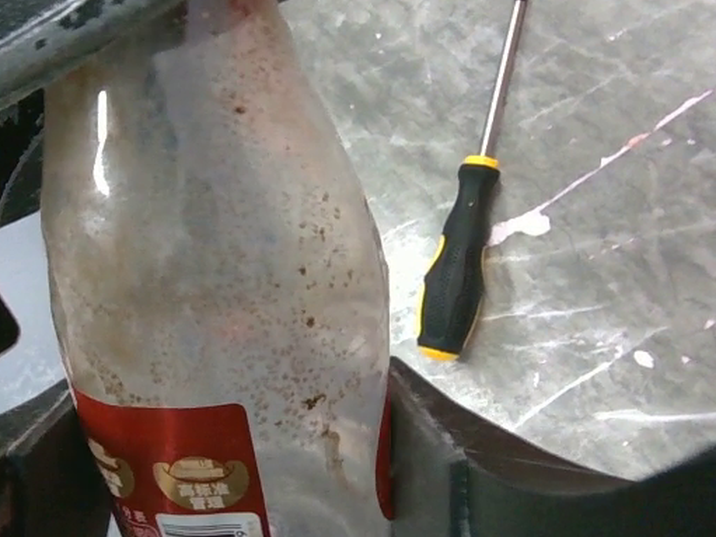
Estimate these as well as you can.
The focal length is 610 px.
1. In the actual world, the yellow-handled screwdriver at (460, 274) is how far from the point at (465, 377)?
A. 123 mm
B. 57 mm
B. 57 mm
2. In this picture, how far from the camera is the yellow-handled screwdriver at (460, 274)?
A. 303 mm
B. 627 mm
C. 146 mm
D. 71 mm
A. 303 mm
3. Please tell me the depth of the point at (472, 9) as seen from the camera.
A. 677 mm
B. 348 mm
B. 348 mm
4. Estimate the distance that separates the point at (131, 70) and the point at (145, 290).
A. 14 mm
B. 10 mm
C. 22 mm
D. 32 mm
D. 32 mm
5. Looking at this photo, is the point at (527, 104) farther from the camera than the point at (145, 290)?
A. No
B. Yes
B. Yes
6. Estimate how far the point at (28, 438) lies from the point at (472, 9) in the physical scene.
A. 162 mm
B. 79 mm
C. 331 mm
C. 331 mm
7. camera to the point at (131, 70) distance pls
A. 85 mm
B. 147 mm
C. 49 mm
A. 85 mm
